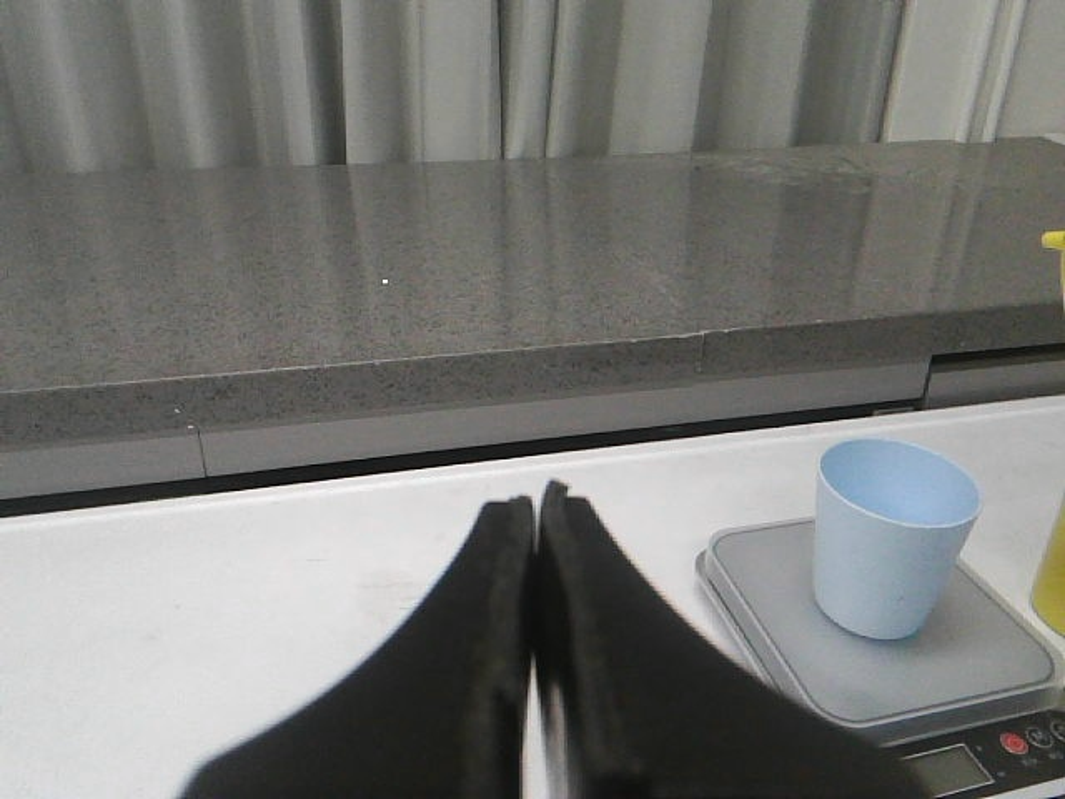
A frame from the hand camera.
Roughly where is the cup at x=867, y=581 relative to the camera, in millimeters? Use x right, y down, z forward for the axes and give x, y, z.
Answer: (162, 106, 398)
